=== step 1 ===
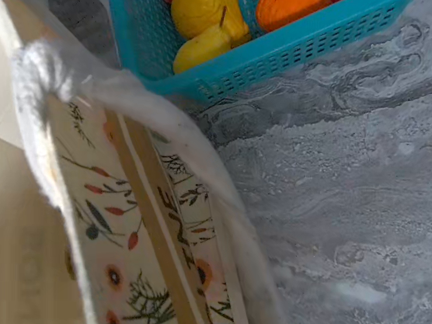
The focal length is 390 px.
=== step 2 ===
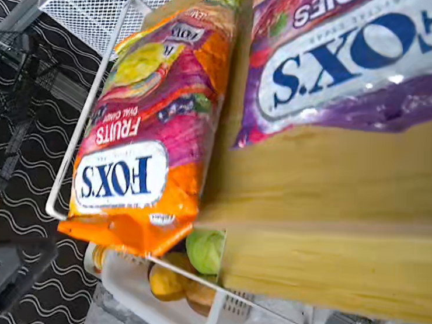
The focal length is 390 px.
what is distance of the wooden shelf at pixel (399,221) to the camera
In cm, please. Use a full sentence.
The estimated depth of the wooden shelf at pixel (399,221) from the camera is 14.6 centimeters.
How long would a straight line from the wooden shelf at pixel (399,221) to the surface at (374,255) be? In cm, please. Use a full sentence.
The direct distance between the wooden shelf at pixel (399,221) and the surface at (374,255) works out to 19.3 centimeters.
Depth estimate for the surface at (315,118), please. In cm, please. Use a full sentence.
Seen from the camera, the surface at (315,118) lies at a depth of 16.1 centimeters.
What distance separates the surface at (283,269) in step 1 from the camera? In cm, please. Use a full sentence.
The estimated depth of the surface at (283,269) in step 1 from the camera is 34.4 centimeters.
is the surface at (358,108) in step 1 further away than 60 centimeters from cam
no
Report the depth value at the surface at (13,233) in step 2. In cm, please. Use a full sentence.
The range from the camera to the surface at (13,233) in step 2 is 74.4 centimeters.
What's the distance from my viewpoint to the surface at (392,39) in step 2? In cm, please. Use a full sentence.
The surface at (392,39) in step 2 is at a depth of 14.2 centimeters.
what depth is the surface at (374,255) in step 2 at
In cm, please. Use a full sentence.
The depth of the surface at (374,255) in step 2 is 32.4 centimeters.
